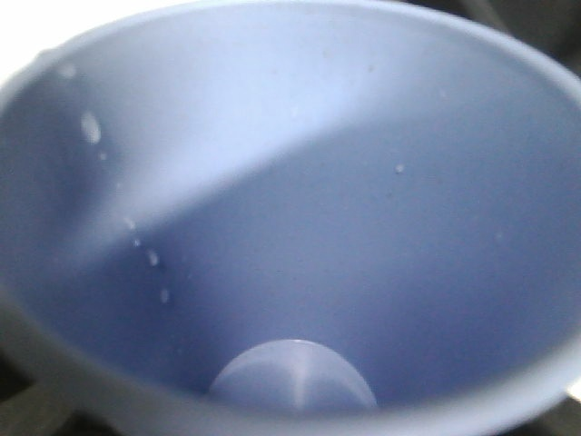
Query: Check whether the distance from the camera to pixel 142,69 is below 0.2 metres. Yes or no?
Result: yes
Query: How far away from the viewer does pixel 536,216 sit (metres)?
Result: 0.087 metres
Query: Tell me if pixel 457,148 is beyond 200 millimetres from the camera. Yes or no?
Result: no
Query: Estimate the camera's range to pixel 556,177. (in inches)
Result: 3.3 inches
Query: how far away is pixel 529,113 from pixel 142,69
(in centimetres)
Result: 7.9 centimetres
